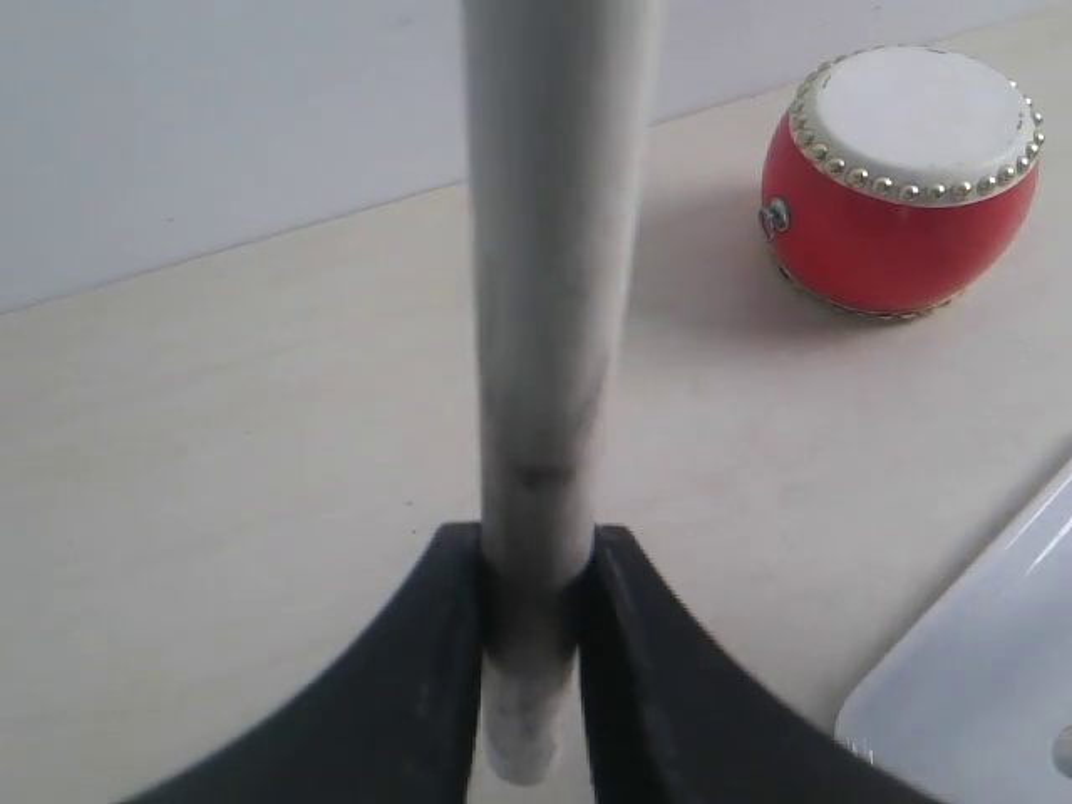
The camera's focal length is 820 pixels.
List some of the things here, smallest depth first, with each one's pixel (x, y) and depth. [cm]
1. white plastic tray: [974, 704], 35.7 cm
2. red drum: [893, 178], 40.5 cm

